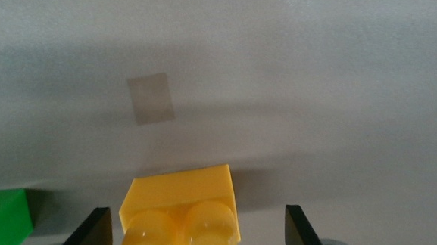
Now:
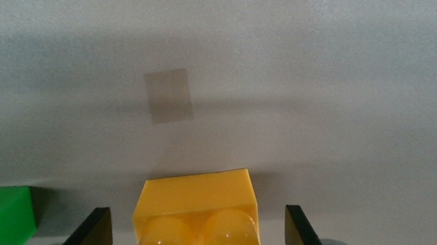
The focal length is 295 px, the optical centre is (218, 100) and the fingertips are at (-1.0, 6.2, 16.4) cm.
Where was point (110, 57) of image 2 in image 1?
[94, 65]
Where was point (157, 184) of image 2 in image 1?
[144, 182]
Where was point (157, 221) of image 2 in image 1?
[142, 214]
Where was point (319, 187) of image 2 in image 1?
[298, 179]
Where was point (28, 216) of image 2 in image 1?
[24, 217]
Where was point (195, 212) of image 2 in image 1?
[178, 205]
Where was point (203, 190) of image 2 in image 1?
[186, 185]
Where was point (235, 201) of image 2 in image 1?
[215, 193]
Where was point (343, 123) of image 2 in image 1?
[316, 118]
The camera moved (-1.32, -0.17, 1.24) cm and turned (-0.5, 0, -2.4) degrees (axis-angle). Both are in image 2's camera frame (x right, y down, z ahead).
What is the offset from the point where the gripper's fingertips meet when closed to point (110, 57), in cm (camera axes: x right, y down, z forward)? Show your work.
Same point in image 1: (94, 65)
Lens distortion: small
Corrected for the turn = (94, 65) rotated by (0.5, 0, 2.4) degrees = (95, 57)
Shift in x = 95 - 110 = -15 px
Pixels from centre = 95 - 218 = -123 px
Depth = (focal length * move right - pixels from centre * move ahead) / shift = (295 * (-1.32) - (-123) * 1.24) / (-15) = (-389.4 - (-152.52)) / (-15) = -236.88 / (-15) = 15.8 cm
Right of the camera = (x - centre x) * depth / focal length = (110 - 218) * 15.8 / 295 = -5.8 cm
Down from the camera = (y - centre y) * depth / focal length = (57 - 100) * 15.8 / 295 = -2.3 cm
Offset = (right, down, depth) - fingertips = (-5.8, -2.3, 15.8) - (-1.0, 6.2, 16.4) = (-4.8, -8.5, -0.6) cm
Between the fingers? no
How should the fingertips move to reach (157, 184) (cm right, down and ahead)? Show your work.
Same point in image 1: (144, 182)
Lens distortion: small
Corrected for the turn = (144, 182) rotated by (0.5, 0, 2.4) degrees = (141, 176)
Shift in x = 141 - 157 = -16 px
Pixels from centre = 141 - 218 = -77 px
Depth = (focal length * move right - pixels from centre * move ahead) / shift = (295 * (-1.32) - (-77) * 1.24) / (-16) = (-389.4 - (-95.48)) / (-16) = -293.92 / (-16) = 18.4 cm
Right of the camera = (x - centre x) * depth / focal length = (157 - 218) * 18.4 / 295 = -3.8 cm
Down from the camera = (y - centre y) * depth / focal length = (184 - 100) * 18.4 / 295 = 5.2 cm
Offset = (right, down, depth) - fingertips = (-3.8, 5.2, 18.4) - (-1.0, 6.2, 16.4) = (-2.8, -1.0, 2.0) cm
Between the fingers? no
